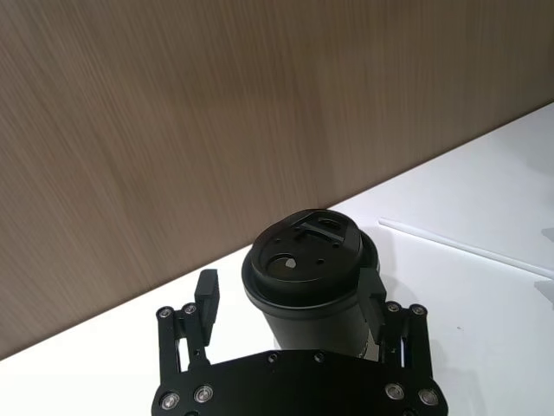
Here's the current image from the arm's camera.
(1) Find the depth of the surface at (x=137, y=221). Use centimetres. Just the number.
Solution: 35.2
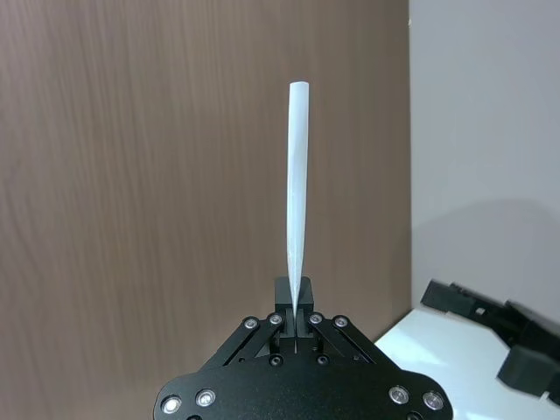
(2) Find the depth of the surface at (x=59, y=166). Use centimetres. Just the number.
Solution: 27.5
